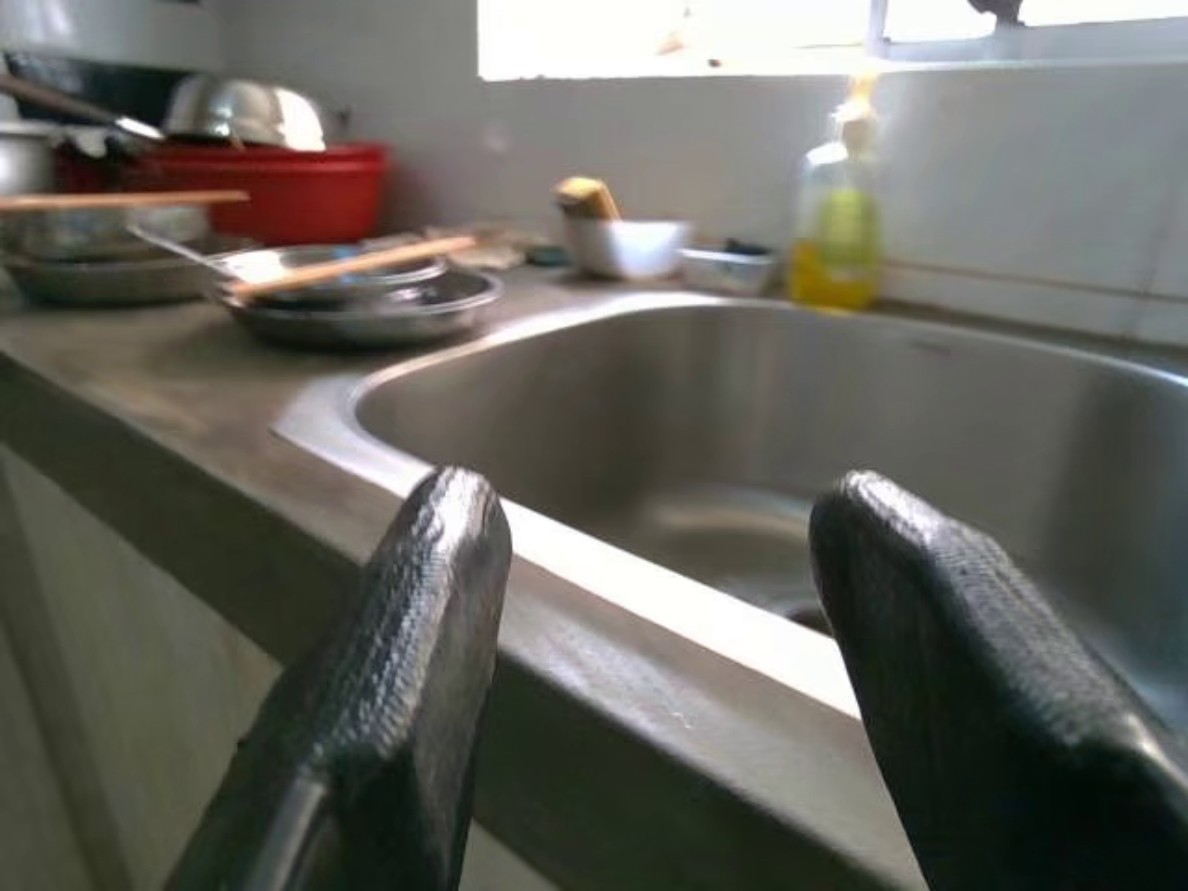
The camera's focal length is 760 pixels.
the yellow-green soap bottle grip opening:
61 millimeters
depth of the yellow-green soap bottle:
621 millimeters
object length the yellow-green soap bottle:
198 millimeters
